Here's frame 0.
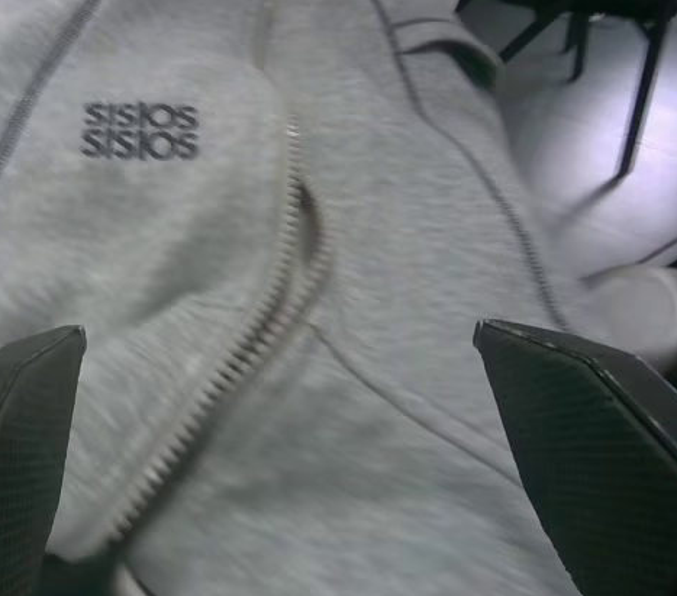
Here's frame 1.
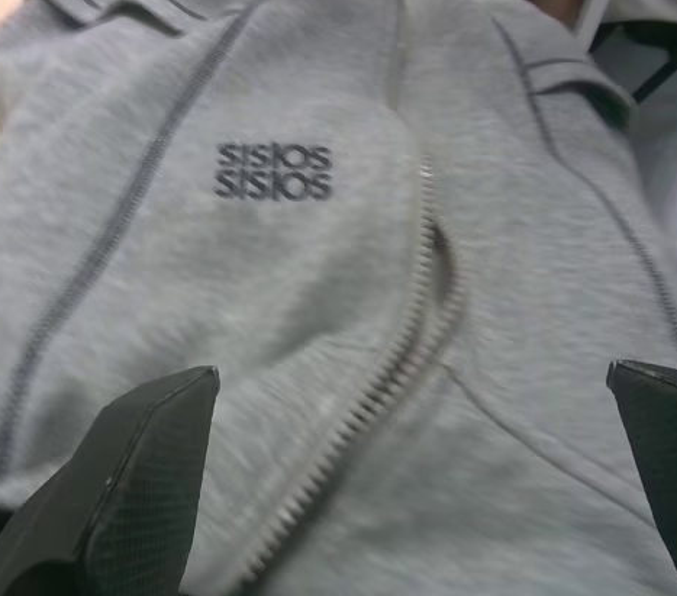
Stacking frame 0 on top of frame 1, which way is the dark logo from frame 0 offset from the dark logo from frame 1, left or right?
left
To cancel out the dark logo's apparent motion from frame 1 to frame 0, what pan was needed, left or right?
left
